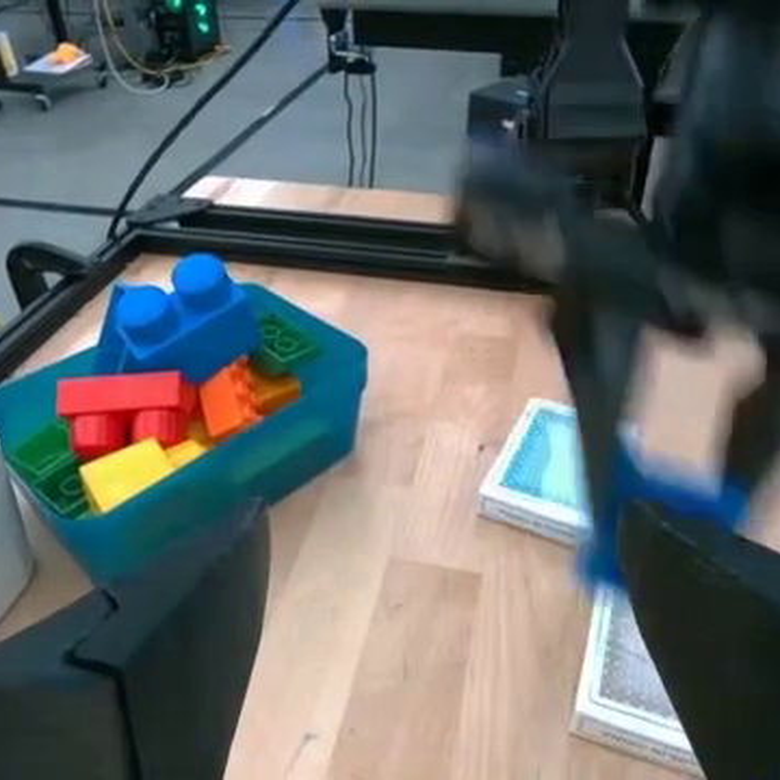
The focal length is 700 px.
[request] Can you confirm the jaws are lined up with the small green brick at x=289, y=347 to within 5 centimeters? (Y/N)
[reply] N.
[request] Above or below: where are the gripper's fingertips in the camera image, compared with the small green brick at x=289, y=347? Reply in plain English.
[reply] The gripper's fingertips appear below the small green brick at x=289, y=347 in the camera image.
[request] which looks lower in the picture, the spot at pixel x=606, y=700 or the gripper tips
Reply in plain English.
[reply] The spot at pixel x=606, y=700 is lower in the picture.
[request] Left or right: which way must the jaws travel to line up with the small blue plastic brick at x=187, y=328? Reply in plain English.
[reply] The small blue plastic brick at x=187, y=328? left.
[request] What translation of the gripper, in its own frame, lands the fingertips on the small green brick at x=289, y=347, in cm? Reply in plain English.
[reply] The gripper should go 6 centimeters to the left, 6 centimeters down and 30 centimeters forward.
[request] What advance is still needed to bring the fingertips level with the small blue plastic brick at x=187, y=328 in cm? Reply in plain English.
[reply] About 26 centimeters, forward only.
